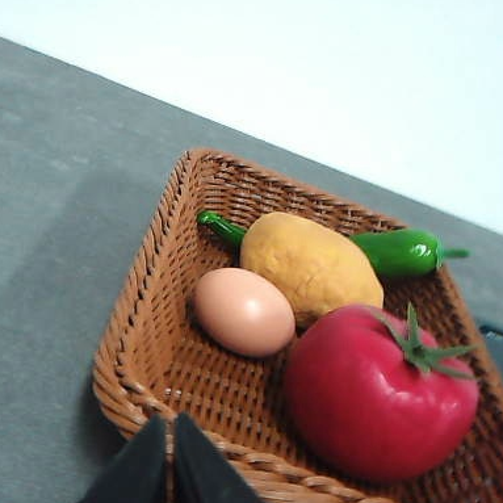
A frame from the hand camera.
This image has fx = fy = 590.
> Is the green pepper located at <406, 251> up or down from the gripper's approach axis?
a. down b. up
a
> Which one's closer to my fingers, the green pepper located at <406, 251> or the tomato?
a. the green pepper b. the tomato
b
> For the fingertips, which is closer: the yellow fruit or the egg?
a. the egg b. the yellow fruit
a
